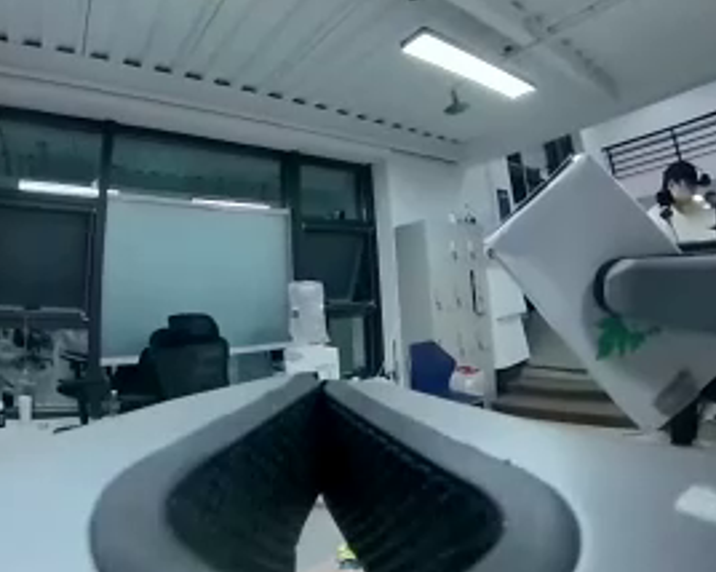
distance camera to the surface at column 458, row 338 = 3.91 metres
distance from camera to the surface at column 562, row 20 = 2.26 metres
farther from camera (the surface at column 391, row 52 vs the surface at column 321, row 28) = The surface at column 391, row 52
